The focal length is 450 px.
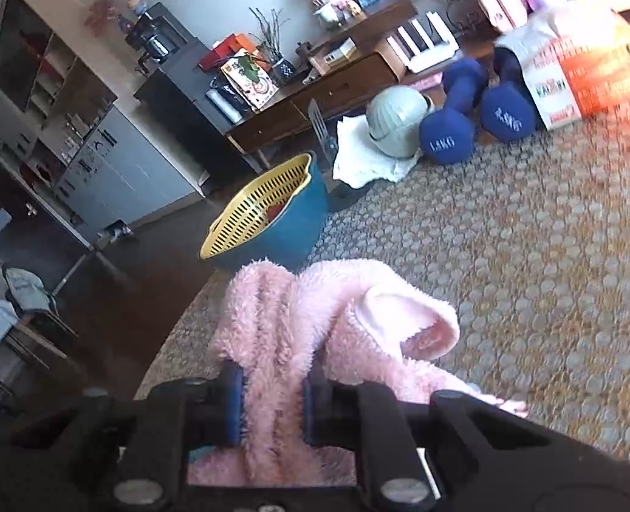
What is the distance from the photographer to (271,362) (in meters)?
0.118

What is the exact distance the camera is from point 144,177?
10.801ft

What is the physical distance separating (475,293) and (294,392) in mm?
255

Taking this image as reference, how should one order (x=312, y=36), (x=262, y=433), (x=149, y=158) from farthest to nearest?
1. (x=149, y=158)
2. (x=312, y=36)
3. (x=262, y=433)

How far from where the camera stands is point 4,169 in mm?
4281

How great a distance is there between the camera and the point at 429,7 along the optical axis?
1.624 meters

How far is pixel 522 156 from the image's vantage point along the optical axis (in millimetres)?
403

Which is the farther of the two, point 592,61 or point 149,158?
point 149,158

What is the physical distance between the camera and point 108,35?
2.500 metres

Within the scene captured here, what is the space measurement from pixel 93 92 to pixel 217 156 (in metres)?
1.155

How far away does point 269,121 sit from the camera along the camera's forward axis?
2289 millimetres

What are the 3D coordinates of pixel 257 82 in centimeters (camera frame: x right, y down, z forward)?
(-29.5, -92.5, 227.5)

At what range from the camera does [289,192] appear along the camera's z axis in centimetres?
62.3

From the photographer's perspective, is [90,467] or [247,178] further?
[247,178]

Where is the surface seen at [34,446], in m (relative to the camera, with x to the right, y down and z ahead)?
(-0.049, 0.035, 0.064)

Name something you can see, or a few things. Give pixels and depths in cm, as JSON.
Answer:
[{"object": "pink towel", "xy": [332, 328], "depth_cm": 13.0}]

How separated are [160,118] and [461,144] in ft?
8.696

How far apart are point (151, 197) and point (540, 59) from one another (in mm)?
3481
